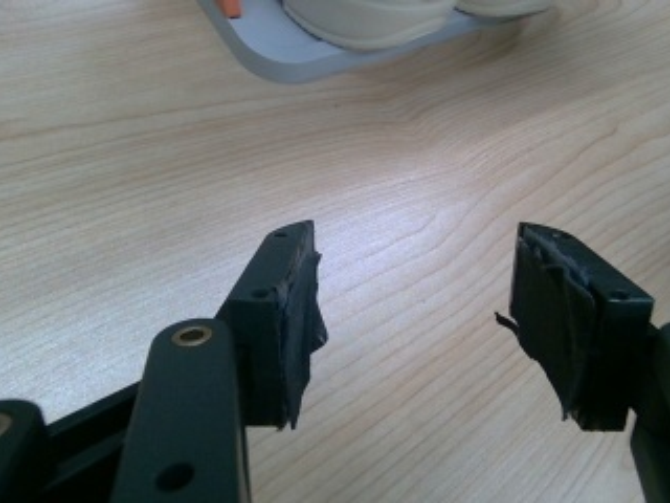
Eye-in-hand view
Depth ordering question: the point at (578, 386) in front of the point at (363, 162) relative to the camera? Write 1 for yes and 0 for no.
1
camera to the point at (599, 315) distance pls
Approximately 7 cm.
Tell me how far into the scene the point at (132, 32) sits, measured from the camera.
Approximately 20 cm.
